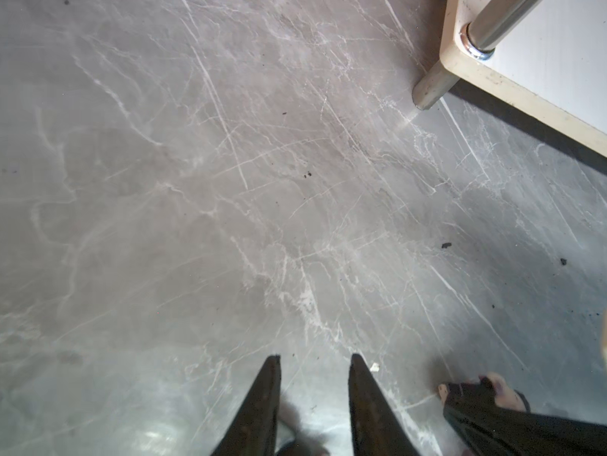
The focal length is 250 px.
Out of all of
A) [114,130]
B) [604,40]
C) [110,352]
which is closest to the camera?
[110,352]

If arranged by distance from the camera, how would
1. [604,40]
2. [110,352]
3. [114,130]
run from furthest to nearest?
[604,40] → [114,130] → [110,352]

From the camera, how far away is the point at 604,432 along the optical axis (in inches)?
4.85

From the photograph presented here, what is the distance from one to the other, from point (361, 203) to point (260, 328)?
121 millimetres

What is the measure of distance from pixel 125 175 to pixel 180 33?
119 millimetres

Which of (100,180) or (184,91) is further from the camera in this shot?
(184,91)

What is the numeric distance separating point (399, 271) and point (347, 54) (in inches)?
7.71

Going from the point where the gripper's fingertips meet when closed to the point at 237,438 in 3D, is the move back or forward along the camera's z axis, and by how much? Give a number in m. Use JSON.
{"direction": "back", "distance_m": 0.034}

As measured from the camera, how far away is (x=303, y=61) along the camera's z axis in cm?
22.7

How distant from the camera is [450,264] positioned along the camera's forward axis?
0.22m

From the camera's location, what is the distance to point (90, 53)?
0.19 meters

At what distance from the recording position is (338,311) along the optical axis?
19.3cm

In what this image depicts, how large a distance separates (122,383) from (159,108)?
0.17 metres

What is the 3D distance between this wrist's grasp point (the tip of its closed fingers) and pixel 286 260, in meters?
0.10

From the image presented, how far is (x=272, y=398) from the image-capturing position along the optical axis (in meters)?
0.07

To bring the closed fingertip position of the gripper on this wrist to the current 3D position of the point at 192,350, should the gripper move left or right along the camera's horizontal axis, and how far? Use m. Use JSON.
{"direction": "left", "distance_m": 0.074}

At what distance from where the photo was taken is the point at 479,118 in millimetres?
263

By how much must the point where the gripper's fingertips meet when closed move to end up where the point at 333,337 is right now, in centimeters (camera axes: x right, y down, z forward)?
(1.9, 2.6, 9.3)

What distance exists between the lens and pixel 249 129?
0.20 meters

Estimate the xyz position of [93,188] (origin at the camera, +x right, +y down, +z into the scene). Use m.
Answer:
(-0.137, -0.024, 0.174)

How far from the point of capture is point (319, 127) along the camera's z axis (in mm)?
219

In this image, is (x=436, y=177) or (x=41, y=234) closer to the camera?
(x=41, y=234)

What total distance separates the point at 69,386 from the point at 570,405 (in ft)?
1.26

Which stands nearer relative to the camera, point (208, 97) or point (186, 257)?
point (186, 257)

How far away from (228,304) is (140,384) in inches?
2.49

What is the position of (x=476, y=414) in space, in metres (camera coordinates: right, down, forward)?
(0.107, 0.108, 0.155)

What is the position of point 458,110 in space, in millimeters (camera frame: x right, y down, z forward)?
(163, -115, 258)
